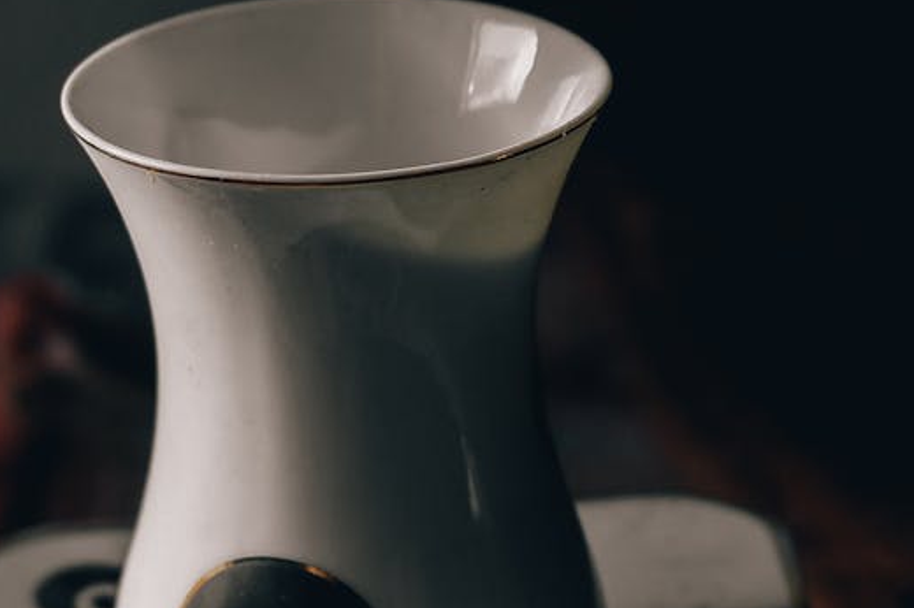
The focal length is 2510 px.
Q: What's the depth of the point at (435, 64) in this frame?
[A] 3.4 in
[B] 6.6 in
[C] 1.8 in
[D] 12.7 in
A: D
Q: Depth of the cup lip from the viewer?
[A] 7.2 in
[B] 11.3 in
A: B
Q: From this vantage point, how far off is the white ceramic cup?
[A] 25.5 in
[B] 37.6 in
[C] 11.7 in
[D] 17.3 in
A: C
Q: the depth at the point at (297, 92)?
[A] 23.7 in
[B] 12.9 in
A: B
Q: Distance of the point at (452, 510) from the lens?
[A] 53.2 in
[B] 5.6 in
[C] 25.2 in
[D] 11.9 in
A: D
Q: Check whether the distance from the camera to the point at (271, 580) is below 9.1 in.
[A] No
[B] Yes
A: A
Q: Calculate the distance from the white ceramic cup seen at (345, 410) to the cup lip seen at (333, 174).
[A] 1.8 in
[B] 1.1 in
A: B
